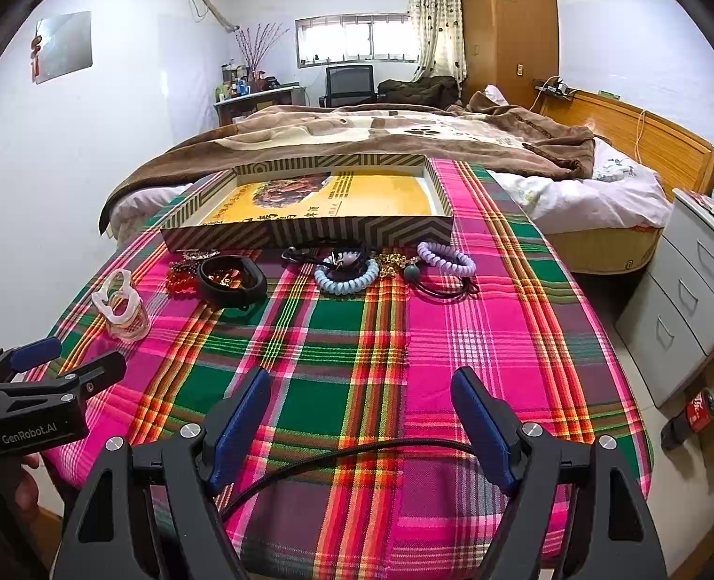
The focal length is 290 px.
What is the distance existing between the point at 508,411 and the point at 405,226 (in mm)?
207

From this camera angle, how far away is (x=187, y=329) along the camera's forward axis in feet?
0.676

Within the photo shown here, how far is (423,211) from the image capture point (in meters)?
0.332

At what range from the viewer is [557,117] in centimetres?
134.5

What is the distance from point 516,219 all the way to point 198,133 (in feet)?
7.903

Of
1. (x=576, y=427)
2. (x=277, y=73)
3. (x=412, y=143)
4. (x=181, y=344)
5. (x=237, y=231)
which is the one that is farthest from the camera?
(x=277, y=73)

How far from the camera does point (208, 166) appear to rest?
2.253ft

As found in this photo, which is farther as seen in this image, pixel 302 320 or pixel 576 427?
pixel 302 320

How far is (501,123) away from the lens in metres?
1.275

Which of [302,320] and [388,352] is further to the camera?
[302,320]

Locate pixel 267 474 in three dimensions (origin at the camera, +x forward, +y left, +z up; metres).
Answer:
(0.124, 0.047, -0.096)

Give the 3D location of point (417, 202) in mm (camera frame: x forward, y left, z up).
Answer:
(353, -77, 111)

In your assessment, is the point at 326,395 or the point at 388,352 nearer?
the point at 326,395

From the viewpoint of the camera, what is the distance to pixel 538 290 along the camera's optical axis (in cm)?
22.1

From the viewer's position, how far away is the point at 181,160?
2.316 ft

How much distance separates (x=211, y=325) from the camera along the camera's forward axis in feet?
0.683

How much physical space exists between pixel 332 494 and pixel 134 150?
1967 millimetres

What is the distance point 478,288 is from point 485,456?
0.168 m

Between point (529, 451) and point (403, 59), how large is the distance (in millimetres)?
3024

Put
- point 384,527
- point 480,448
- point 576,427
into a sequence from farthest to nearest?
point 576,427
point 384,527
point 480,448

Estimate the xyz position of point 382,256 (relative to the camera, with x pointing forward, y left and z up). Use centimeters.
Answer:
(26.1, -2.3, 3.0)

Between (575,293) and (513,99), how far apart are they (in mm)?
2091

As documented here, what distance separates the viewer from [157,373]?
0.172 metres
